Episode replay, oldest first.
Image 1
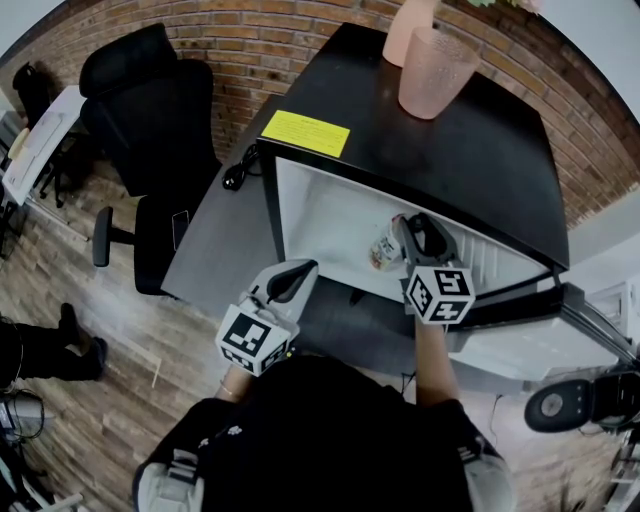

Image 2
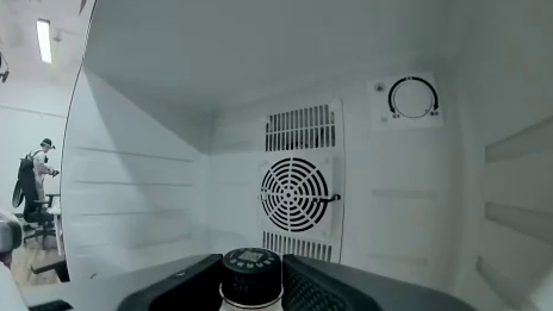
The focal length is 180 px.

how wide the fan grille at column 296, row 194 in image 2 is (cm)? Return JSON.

{"estimate_cm": 8.4}

